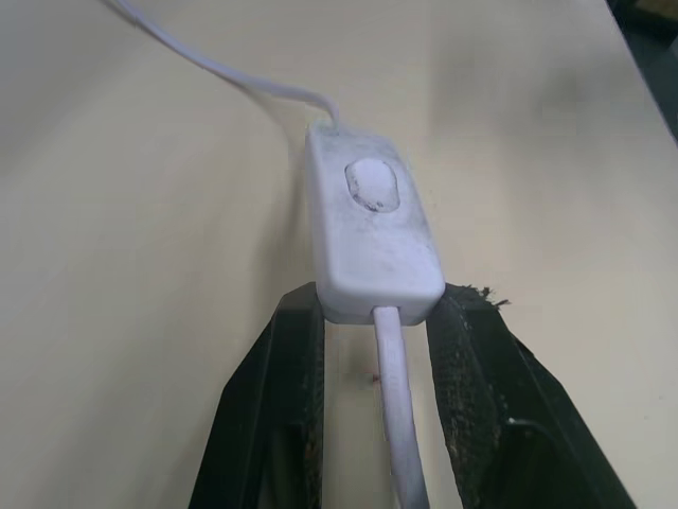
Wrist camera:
**Question:** From this photo, how wide is the small white oblong plastic switch at (375, 257)? I need it in inches.
**Answer:** 1.1 inches

**Question:** Checking: how far is the small white oblong plastic switch at (375, 257) from my camera right now? I need it in inches.
**Answer:** 3.5 inches

